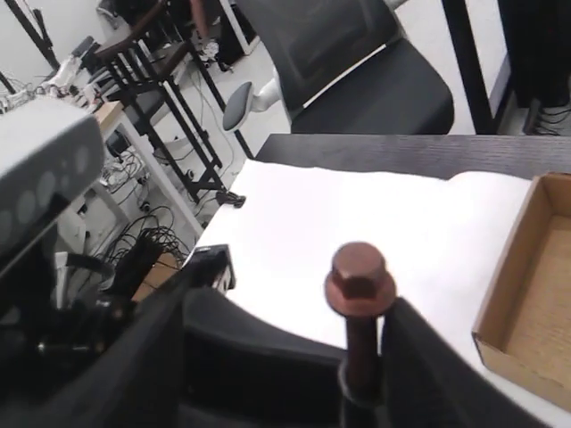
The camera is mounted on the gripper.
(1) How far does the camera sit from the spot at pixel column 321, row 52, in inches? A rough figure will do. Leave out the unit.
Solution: 44
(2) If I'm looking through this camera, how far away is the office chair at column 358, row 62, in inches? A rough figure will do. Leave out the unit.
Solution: 46
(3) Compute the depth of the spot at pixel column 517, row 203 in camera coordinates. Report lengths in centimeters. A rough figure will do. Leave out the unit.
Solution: 43
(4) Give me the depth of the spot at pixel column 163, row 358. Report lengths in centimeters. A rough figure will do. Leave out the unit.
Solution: 10
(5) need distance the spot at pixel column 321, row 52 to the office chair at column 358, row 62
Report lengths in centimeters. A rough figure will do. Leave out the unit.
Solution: 10
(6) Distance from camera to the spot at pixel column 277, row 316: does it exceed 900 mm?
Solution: No.
